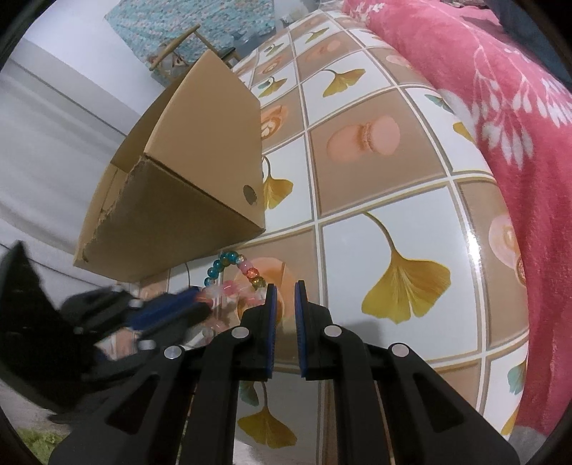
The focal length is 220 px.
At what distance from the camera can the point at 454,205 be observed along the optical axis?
9.3 centimetres

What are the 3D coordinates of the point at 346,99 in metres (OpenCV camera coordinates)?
(0.057, -0.123, 0.164)

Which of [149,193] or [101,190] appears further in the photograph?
[101,190]

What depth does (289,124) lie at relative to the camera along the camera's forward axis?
0.209 m

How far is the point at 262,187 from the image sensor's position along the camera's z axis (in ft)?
0.644

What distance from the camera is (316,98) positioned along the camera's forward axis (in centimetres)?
19.3

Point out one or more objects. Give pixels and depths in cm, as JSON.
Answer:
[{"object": "tiled tabletop", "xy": [358, 250], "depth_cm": 12.5}]

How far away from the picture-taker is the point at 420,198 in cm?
10.7

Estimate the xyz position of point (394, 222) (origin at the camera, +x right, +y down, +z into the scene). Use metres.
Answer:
(0.064, -0.008, 0.115)

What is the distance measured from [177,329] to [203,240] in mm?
86

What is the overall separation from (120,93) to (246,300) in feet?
5.702

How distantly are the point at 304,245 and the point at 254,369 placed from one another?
0.330ft

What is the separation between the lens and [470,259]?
8.1 cm

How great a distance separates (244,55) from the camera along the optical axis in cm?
115.4

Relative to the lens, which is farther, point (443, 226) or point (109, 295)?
point (109, 295)

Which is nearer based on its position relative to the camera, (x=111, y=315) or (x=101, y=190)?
(x=111, y=315)

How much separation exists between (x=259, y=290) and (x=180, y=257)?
0.108m

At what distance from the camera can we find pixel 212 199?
132 millimetres
